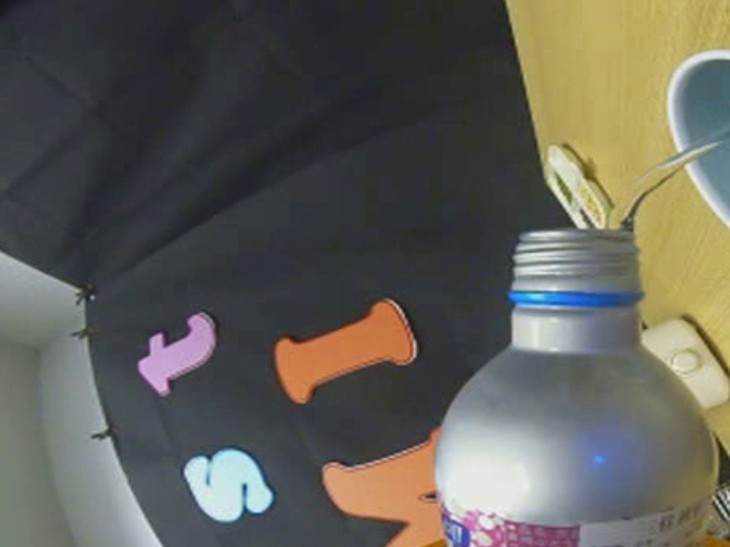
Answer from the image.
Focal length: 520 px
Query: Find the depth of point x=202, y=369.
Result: 84.7 centimeters
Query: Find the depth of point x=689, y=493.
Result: 7.9 centimeters
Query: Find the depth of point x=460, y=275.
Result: 72.4 centimeters
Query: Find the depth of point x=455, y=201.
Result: 73.2 centimeters
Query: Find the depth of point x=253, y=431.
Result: 79.7 centimeters
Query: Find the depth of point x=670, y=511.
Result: 7.7 centimeters
